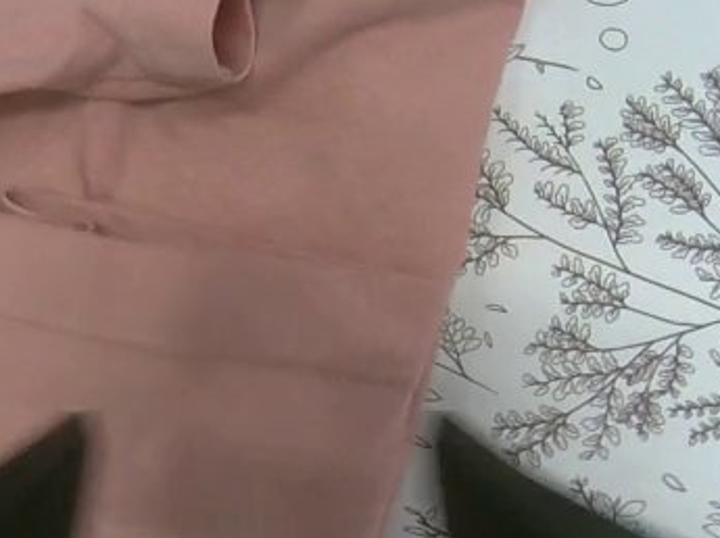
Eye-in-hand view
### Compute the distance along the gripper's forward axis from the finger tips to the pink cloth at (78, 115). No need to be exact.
Approx. 11 centimeters.

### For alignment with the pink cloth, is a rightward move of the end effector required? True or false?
False.

